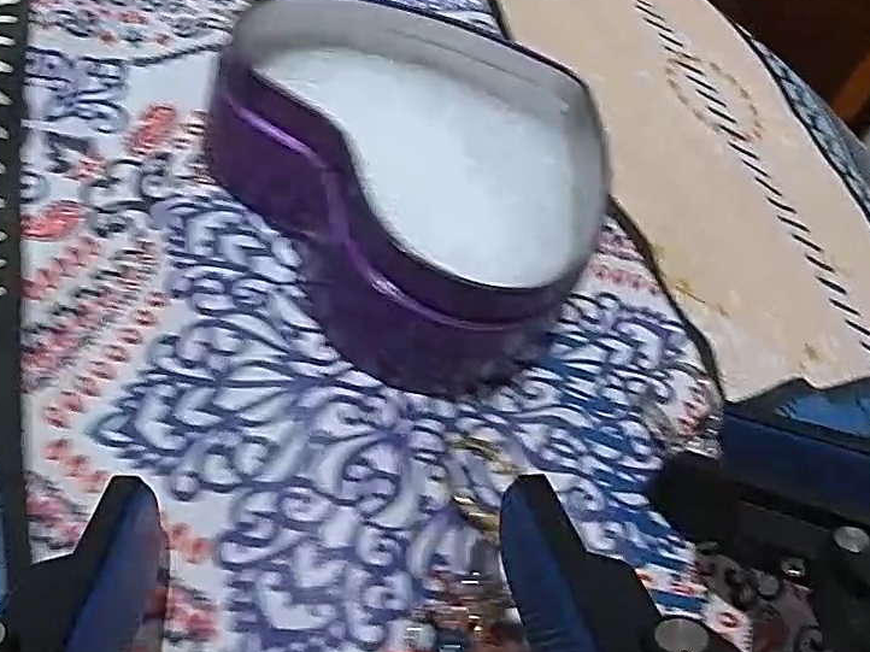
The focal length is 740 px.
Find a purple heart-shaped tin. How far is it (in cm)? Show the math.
Pixel: (427, 203)
Edge pixels: (208, 125), (587, 264)
Size in the image = √((587 − 208)² + (264 − 125)²) = 404 px
True size ≈ 9.0 cm
Depth = focal length × true size ÷ size in the image = 740 × 9.0 ÷ 404 = 16.5 cm
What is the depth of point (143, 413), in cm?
14.7
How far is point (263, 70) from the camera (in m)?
0.16
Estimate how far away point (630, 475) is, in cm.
15.1
